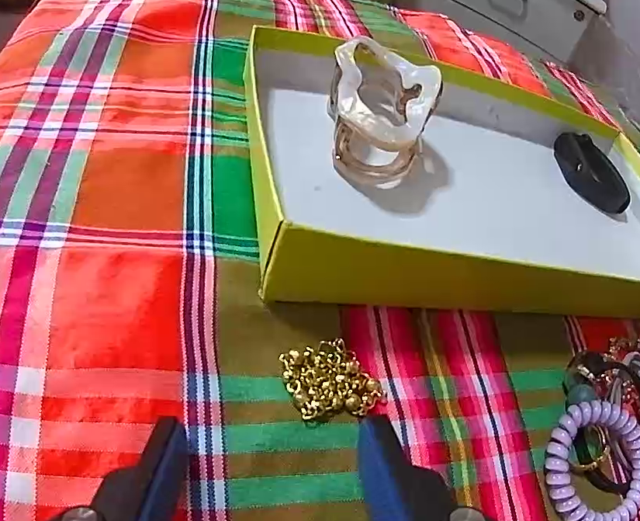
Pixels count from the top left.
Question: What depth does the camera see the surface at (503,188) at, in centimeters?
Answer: 24

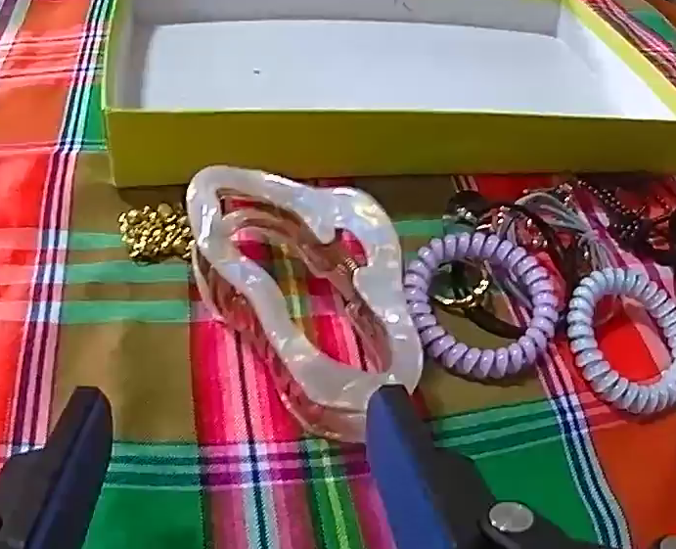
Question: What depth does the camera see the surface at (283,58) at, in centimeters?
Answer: 29

